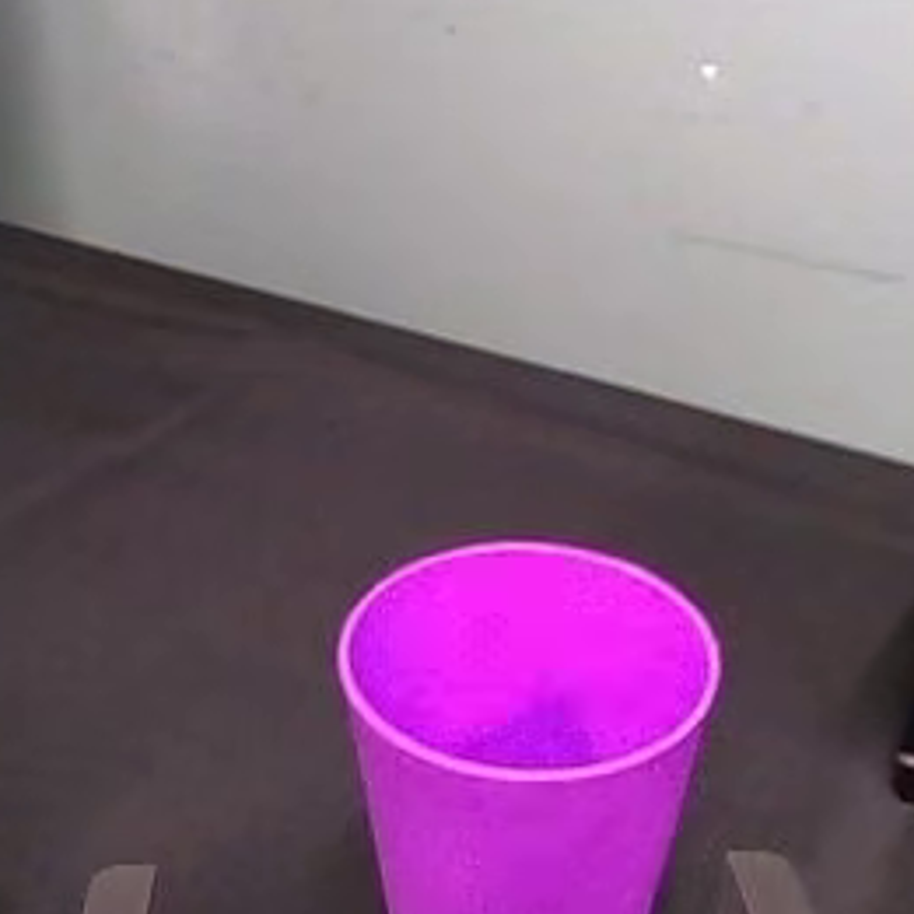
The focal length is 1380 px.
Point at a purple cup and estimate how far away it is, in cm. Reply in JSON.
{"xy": [530, 688], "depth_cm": 27.0}
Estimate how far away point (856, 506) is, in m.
0.416
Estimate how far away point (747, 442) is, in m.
0.450
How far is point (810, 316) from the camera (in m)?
0.709
